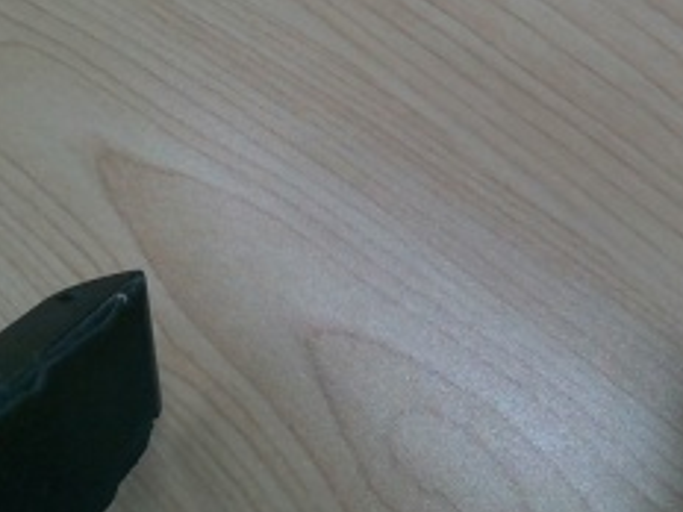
Need depth of the surface at (655, 69) from the camera. Answer in a sentence.
The distance from the camera to the surface at (655, 69) is 13.1 centimeters.
Depth to the surface at (189, 10), please. Answer in a sentence.
By my estimate, the surface at (189, 10) is 14.7 centimeters from the camera.
Depth reading at the surface at (183, 348)? Answer in a sentence.
The estimated depth of the surface at (183, 348) from the camera is 11.1 centimeters.
how far between the surface at (593, 222) and the surface at (404, 410)
Answer in a sentence.
The direct distance between the surface at (593, 222) and the surface at (404, 410) works out to 5.0 centimeters.
Using depth, how far is the surface at (189, 10) from the surface at (484, 501)? Answer in a sentence.
The vector from the surface at (189, 10) to the surface at (484, 501) has a length of 11.9 centimeters.
Which object, the surface at (404, 410) or the surface at (83, 207), has more distance to the camera? Answer in a sentence.
Of the surface at (404, 410) and the surface at (83, 207), the one farther from the camera is the surface at (83, 207).
